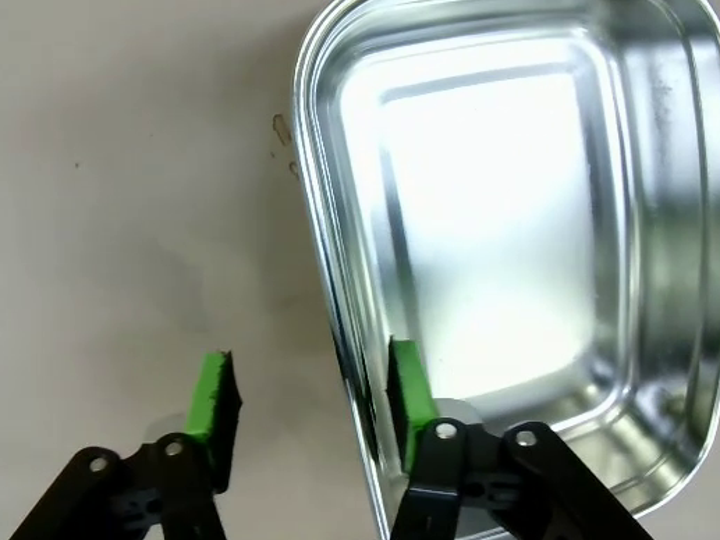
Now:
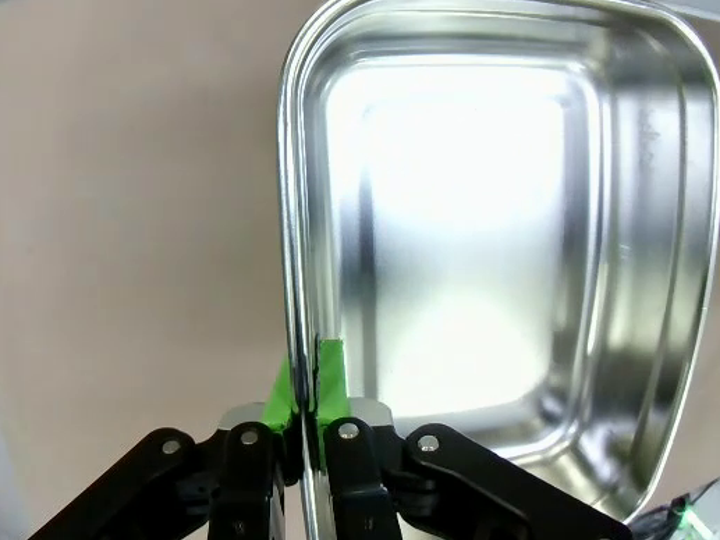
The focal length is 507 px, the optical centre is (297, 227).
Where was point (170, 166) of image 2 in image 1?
[0, 204]
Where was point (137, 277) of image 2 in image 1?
[17, 416]
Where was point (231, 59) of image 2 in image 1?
out of view
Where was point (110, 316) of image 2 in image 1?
[6, 475]
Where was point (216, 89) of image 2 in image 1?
[47, 20]
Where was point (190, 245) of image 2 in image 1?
[80, 352]
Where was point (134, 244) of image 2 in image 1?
out of view
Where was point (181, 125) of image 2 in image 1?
out of view
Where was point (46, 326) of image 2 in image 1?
out of view
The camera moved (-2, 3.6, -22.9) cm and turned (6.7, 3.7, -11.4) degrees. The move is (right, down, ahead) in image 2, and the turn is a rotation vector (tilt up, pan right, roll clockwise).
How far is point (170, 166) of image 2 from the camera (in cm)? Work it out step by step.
In image 1: (0, 204)
Lens distortion: too large to triangulate
Estimated depth ≈ 39.2 cm
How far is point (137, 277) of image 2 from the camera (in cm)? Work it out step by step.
In image 1: (17, 416)
Lens distortion: too large to triangulate
Estimated depth ≈ 40.1 cm
